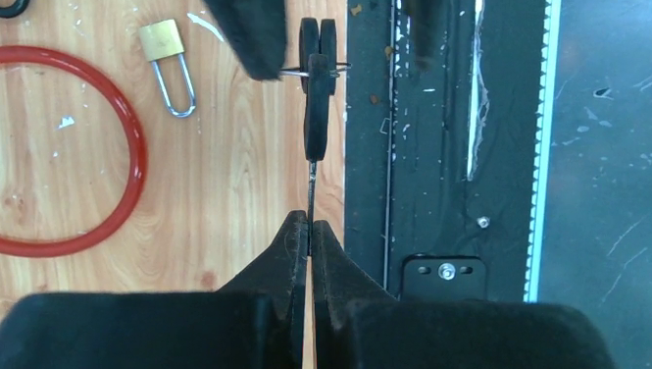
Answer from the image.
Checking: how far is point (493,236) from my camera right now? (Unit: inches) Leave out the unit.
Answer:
14.2
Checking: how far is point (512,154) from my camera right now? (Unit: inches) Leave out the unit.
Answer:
13.8
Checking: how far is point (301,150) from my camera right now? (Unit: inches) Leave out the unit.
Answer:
13.5
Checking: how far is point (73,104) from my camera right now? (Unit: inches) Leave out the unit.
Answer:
13.0
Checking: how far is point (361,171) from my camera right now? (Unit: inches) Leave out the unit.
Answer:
14.0
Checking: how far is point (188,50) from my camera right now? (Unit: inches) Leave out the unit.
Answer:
12.8
